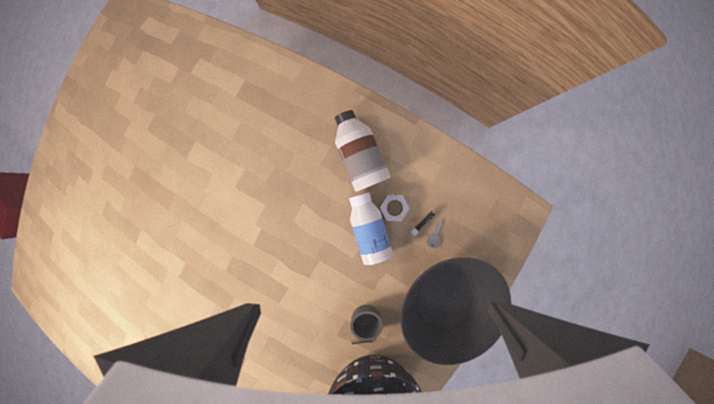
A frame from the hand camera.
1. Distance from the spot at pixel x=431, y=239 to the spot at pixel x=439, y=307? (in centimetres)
11.6
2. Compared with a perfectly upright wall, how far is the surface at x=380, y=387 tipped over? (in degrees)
90
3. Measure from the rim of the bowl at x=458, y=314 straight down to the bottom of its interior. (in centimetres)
6.7
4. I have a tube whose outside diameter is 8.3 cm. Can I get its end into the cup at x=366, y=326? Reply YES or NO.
NO
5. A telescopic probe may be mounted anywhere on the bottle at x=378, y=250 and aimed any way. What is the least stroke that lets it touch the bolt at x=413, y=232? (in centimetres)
3.5
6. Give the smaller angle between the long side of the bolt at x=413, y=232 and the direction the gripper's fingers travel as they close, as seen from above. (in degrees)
45
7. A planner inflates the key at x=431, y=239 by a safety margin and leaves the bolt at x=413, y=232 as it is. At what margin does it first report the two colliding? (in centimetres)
1.3
